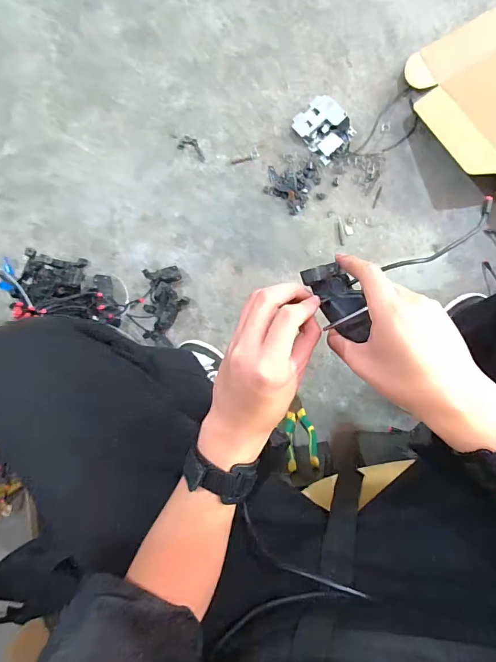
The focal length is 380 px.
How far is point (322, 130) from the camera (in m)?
0.777
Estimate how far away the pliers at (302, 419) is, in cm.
69.8
